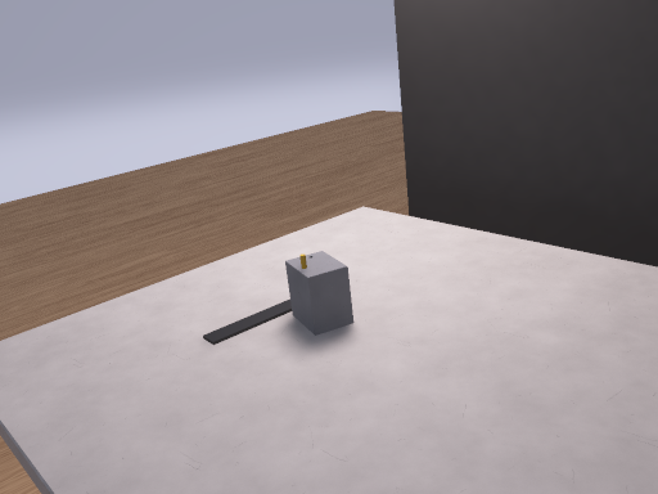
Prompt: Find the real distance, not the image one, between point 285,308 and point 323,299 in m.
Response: 0.098 metres

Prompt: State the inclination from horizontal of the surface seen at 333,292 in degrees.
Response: 90°

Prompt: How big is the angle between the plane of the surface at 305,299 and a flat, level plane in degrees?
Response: 89°

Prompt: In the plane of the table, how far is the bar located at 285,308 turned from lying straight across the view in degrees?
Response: 39°

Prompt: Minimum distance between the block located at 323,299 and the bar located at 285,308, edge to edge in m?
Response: 0.010 metres

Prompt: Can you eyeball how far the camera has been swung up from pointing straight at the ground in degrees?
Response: 70°

